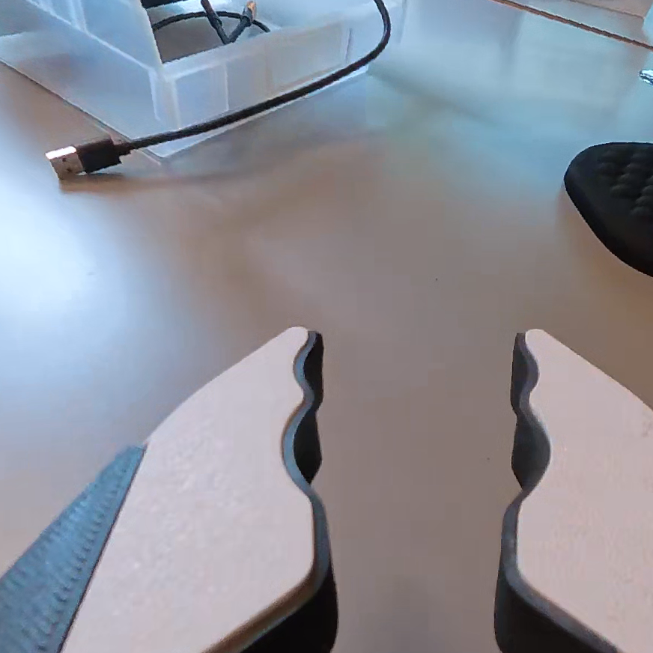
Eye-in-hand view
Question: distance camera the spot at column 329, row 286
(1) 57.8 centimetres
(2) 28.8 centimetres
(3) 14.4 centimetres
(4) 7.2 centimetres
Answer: 2

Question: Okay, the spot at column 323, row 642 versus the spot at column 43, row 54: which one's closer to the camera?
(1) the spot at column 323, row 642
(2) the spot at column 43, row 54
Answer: 1

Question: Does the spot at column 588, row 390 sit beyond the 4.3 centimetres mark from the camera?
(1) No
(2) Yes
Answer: 2

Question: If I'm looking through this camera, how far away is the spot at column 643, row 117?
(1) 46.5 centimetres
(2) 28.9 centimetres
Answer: 1

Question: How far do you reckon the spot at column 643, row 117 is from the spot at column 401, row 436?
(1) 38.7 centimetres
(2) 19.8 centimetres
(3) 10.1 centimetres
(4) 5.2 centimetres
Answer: 1

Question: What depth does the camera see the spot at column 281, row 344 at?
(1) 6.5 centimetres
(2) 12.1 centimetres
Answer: 2

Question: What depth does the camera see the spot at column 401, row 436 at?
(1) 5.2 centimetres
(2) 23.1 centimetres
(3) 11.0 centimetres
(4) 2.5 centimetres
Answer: 2

